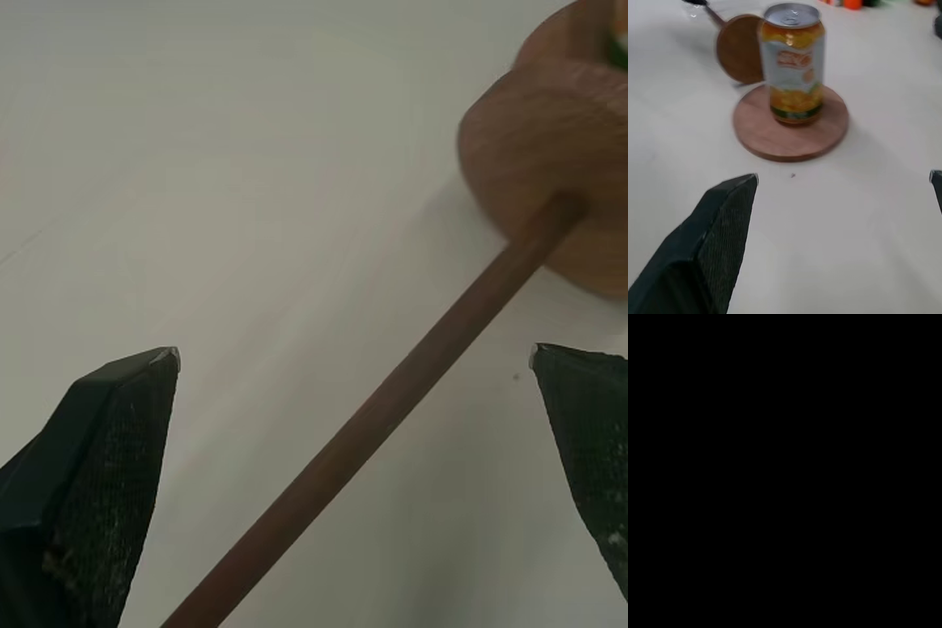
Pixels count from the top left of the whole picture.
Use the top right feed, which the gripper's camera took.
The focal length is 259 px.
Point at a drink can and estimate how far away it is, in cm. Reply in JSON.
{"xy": [792, 64], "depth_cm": 24.6}
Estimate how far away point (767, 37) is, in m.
0.234
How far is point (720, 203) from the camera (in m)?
0.070
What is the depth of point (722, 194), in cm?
7.5
